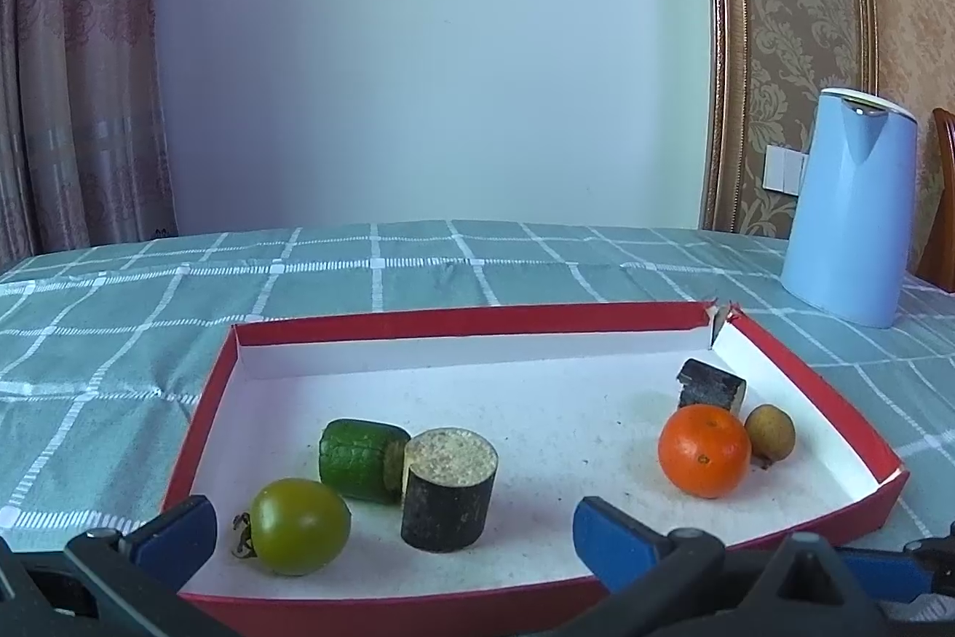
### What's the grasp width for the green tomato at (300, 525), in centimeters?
approx. 3.5 cm

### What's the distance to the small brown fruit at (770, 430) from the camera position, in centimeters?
approx. 22.0 cm

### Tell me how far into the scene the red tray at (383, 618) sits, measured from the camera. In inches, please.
approx. 5.6 in

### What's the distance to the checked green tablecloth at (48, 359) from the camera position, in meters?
approx. 0.334 m

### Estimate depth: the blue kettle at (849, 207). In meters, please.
approx. 0.374 m

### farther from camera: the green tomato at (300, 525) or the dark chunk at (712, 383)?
the dark chunk

